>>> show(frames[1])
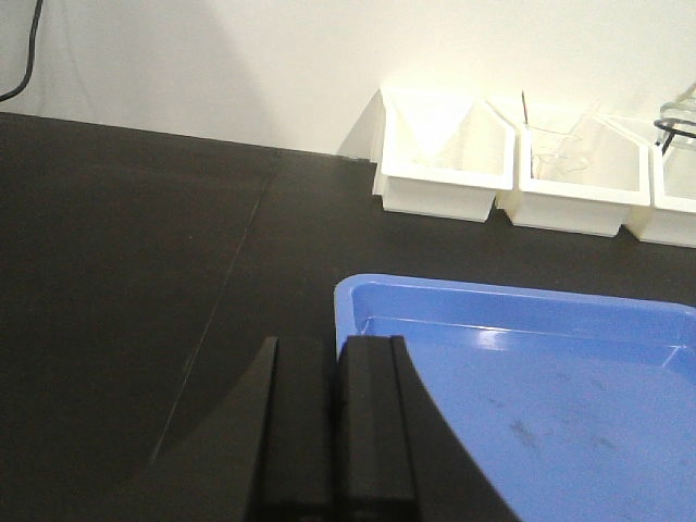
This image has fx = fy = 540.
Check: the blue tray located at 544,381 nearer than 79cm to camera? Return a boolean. true
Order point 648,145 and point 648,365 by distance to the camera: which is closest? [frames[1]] point 648,365
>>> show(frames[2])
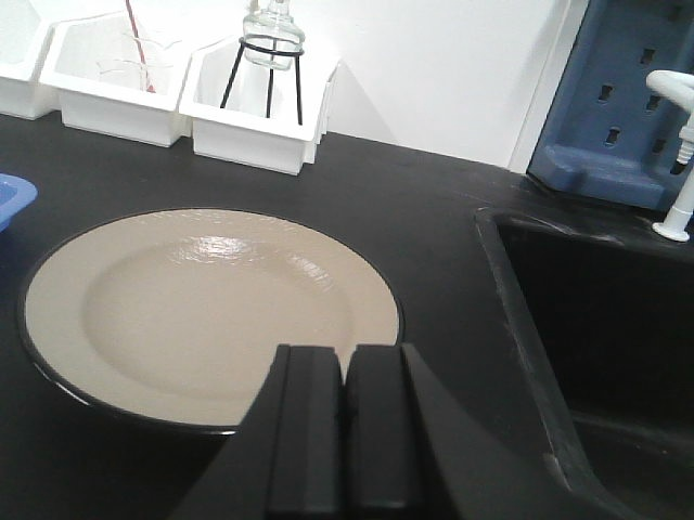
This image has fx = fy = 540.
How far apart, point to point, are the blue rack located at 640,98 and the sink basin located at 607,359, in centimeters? 36.3cm
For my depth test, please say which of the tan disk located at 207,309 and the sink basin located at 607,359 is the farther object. the sink basin
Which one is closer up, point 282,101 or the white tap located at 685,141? the white tap located at 685,141
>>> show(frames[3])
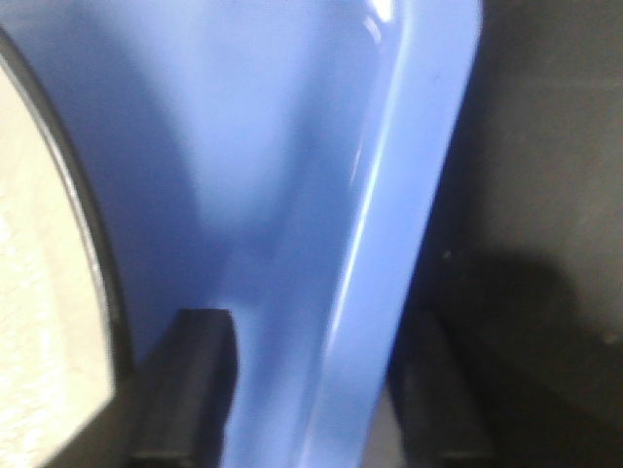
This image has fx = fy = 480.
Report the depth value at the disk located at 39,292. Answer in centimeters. 11.4cm
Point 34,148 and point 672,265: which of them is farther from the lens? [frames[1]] point 34,148
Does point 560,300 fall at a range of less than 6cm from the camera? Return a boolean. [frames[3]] false
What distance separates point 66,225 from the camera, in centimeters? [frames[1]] 53.5cm
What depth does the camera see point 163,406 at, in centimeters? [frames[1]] 34.3cm
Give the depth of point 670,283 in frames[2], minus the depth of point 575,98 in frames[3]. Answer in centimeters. 57.5cm
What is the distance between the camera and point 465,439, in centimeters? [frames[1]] 34.9cm
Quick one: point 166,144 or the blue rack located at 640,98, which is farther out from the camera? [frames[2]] the blue rack located at 640,98
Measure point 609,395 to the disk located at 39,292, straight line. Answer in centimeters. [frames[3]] 12.5cm
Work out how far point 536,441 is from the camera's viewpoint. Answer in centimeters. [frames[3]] 6.5cm
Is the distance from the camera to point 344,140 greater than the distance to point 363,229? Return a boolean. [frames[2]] true
